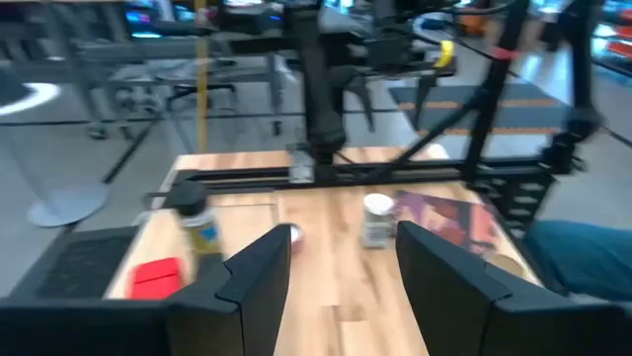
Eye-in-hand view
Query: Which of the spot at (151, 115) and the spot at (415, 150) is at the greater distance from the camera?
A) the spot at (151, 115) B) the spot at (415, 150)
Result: A
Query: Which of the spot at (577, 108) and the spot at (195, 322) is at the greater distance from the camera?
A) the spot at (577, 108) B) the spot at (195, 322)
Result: A
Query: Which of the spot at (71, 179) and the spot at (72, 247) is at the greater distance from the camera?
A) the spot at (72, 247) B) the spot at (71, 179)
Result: B
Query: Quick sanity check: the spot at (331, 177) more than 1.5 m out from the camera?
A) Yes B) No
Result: B
